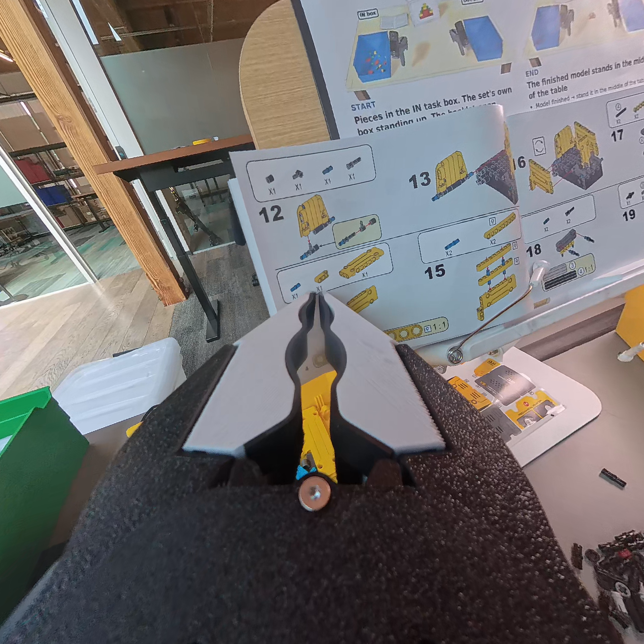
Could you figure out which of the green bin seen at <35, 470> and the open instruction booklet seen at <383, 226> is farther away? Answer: The green bin.
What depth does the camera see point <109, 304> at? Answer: 101 in.
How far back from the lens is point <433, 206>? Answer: 6 in.
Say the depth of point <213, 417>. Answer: 3 in.
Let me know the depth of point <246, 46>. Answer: 6 in.
